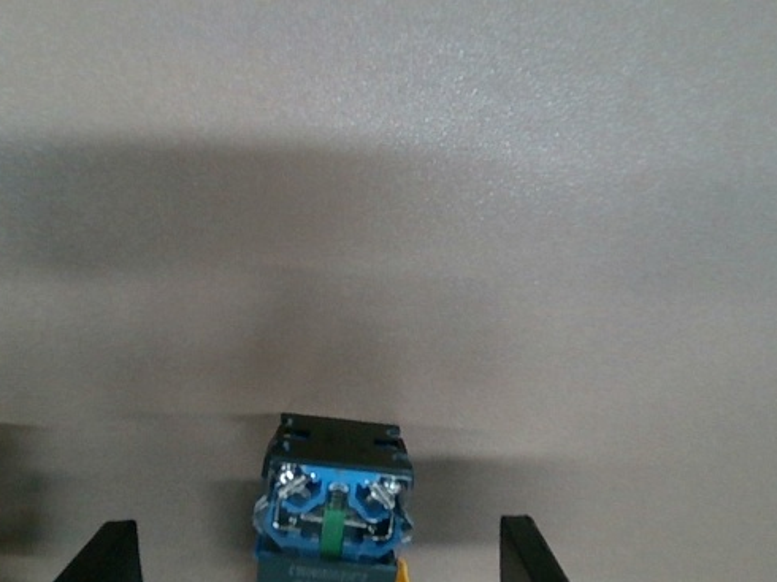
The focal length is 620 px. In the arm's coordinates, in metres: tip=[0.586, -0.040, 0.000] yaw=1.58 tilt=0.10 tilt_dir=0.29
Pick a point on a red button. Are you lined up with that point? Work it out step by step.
Red button: at (333, 517)
Spot straight below the gripper: (320, 528)
Error right in the picture: about 0.004 m
Error up in the picture: about 0.015 m
Picture right, in the arm's axes = (cos(yaw), sin(yaw)) = (cos(1.58), sin(1.58)) = (-0.009, 1.000)
Picture up, in the arm's axes = (-sin(yaw), cos(yaw)) = (-1.000, -0.009)
Move = error right * picture right + error up * picture up = 0.004 * (-0.009, 1.000) + 0.015 * (-1.000, -0.009) = (-0.015, 0.004) m
New position = tip + move = (0.586, -0.040) + (-0.015, 0.004) = (0.571, -0.036) m
Distance to move = sqrt((-0.015)^2 + 0.004^2) = 0.016 m
Lined up (within 0.02 m)? 0.016 < 0.02, so yes
